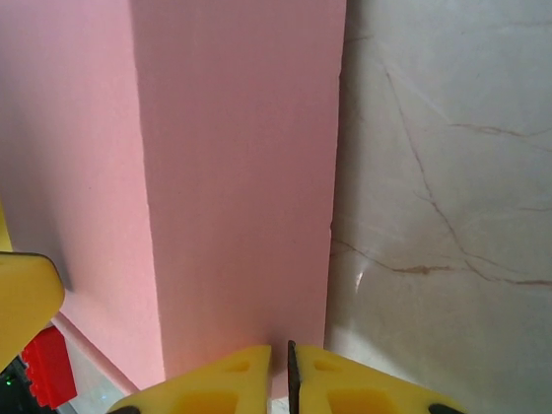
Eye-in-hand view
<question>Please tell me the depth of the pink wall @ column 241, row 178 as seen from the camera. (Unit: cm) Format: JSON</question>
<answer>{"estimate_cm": 7.8}</answer>
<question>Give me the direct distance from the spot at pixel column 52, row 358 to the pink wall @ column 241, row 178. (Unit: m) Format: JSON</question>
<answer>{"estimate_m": 0.286}</answer>
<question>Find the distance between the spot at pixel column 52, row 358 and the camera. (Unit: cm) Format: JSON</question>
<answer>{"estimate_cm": 28.3}</answer>
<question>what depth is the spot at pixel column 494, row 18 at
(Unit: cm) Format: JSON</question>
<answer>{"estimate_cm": 6.4}</answer>
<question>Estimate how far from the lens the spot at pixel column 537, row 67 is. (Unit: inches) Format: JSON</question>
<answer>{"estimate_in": 2.4}</answer>
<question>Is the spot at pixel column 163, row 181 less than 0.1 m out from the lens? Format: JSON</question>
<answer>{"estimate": true}</answer>
